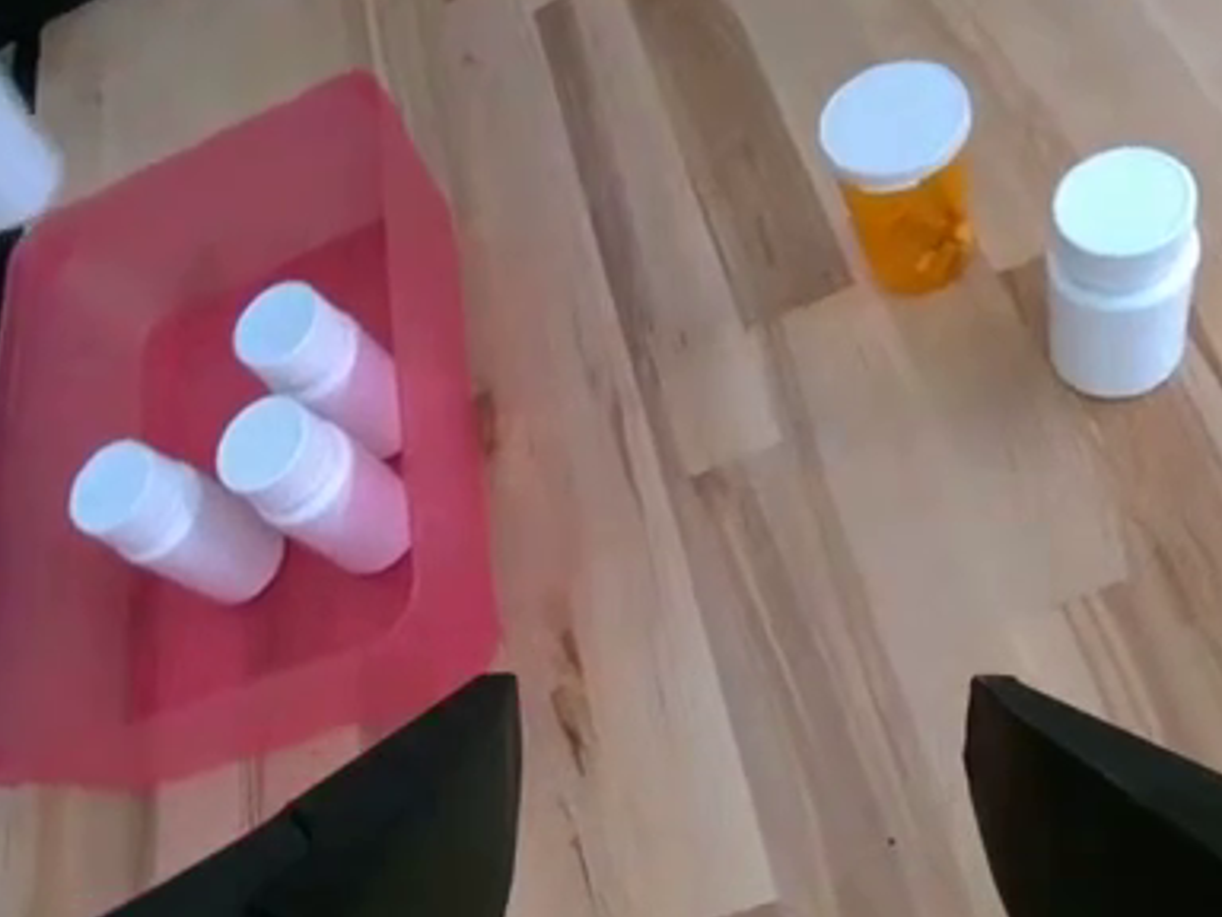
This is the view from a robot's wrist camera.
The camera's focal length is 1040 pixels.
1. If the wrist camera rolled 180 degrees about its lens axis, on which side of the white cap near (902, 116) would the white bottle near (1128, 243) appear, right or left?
Left
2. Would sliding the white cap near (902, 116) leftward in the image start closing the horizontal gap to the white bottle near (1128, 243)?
No
